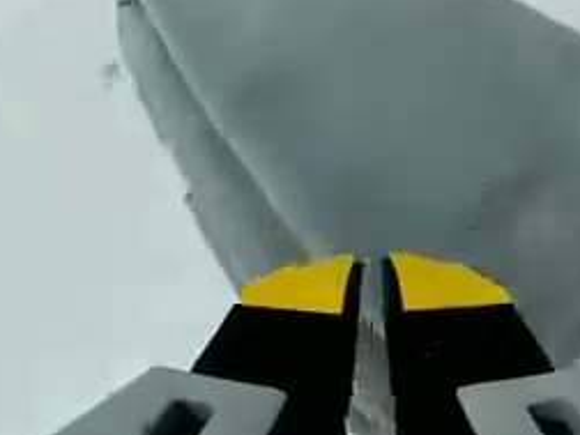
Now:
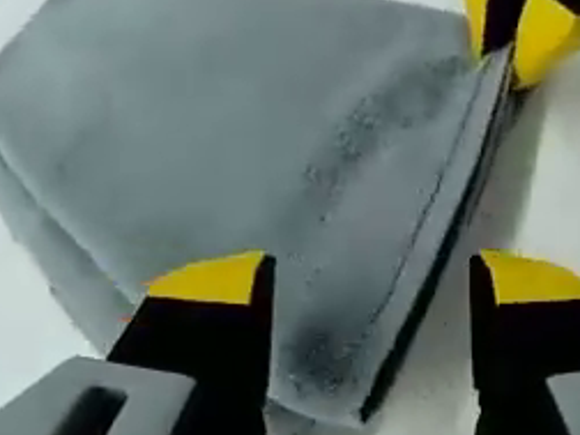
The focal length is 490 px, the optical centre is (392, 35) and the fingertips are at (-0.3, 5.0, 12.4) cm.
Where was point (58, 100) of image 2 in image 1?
[245, 25]
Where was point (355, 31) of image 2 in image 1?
[570, 69]
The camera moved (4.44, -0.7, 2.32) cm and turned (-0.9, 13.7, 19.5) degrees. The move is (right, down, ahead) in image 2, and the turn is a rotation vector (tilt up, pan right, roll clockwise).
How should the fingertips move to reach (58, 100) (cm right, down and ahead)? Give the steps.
In image 1: (245, 25)
Lens distortion: too large to triangulate
Depth: about 22.6 cm
Right of the camera: about -18.7 cm
Down from the camera: about 3.6 cm
From the fingertips = (right, down, depth) - fingertips = (-18.7, 3.6, 22.6) - (-0.3, 5.0, 12.4) = (-18.4, -1.4, 10.2) cm
Is that point where the fingertips would close? no
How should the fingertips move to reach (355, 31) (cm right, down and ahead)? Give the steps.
In image 1: (570, 69)
Lens distortion: too large to triangulate
Depth: about 21.8 cm
Right of the camera = (x - centre x) * depth / focal length = (355 - 392) * 21.8 / 490 = -1.6 cm
Down from the camera = (y - centre y) * depth / focal length = (31 - 35) * 21.8 / 490 = -0.2 cm
From the fingertips = (right, down, depth) - fingertips = (-1.6, -0.2, 21.8) - (-0.3, 5.0, 12.4) = (-1.3, -5.2, 9.4) cm
Is that point where the fingertips would close? no
